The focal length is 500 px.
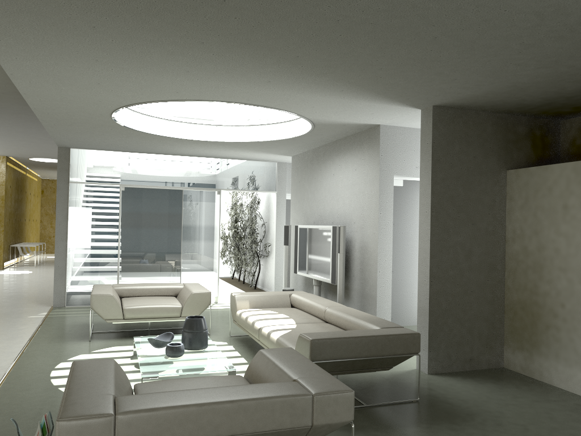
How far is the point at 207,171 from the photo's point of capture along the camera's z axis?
9352mm

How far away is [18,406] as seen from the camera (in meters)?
3.91

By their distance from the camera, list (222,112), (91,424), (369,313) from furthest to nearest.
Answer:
(222,112), (369,313), (91,424)

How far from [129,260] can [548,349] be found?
263 inches

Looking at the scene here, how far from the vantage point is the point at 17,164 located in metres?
16.4

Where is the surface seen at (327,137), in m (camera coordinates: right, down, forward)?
(0.52, -1.12, 7.04)

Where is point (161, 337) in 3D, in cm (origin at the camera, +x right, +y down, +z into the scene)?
(-133, 123, 519)

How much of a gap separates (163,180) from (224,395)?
700cm

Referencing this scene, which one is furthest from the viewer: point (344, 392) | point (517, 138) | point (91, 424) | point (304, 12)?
point (517, 138)

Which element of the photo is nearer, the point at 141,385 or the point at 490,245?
the point at 141,385

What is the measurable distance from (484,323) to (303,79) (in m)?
3.15

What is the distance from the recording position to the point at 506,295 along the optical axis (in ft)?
17.5

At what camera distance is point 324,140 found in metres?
7.28

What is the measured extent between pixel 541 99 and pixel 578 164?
2.31ft

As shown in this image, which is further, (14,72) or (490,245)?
(490,245)

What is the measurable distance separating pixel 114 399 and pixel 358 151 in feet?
15.6

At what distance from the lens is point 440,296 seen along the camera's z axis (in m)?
5.09

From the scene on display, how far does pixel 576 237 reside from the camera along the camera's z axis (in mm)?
4563

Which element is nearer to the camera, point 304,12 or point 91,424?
point 91,424

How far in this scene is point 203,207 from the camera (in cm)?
927

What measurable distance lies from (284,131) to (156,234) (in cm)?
331

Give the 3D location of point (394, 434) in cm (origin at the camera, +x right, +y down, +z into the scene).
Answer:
(73, 152, 354)

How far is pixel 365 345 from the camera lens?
13.4 ft
